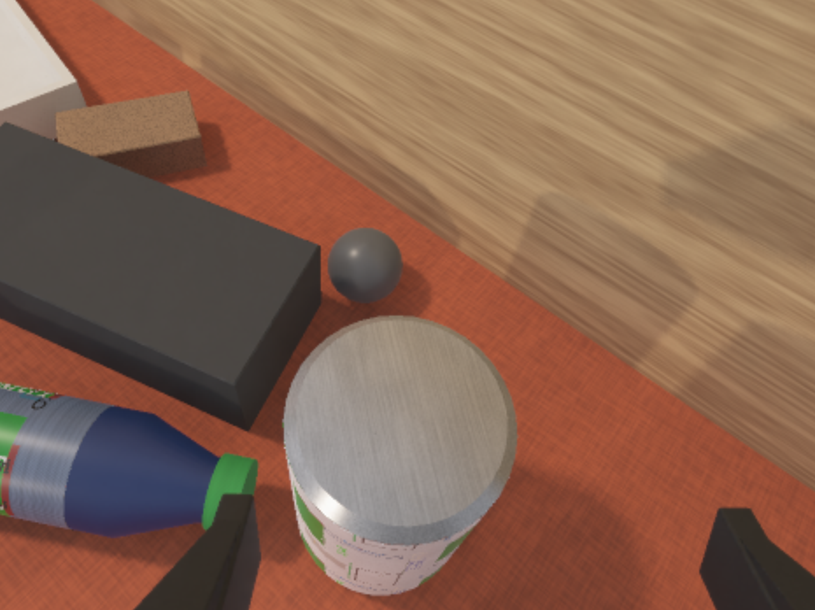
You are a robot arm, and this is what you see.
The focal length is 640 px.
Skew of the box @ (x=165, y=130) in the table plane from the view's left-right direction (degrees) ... 21°
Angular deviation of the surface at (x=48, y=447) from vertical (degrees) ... 84°
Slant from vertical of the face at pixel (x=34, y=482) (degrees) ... 53°
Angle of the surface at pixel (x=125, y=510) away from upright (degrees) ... 36°
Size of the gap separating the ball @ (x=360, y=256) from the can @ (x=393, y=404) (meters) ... 0.06 m
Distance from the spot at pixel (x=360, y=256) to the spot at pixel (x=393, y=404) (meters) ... 0.13 m
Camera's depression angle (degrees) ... 59°
